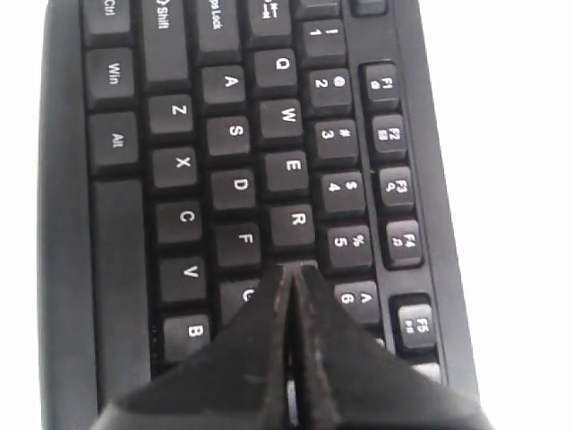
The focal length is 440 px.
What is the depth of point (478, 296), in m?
0.17
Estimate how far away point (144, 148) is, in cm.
15.0
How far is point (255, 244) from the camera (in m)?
0.15
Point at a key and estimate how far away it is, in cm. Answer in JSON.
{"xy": [110, 85], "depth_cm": 15.2}
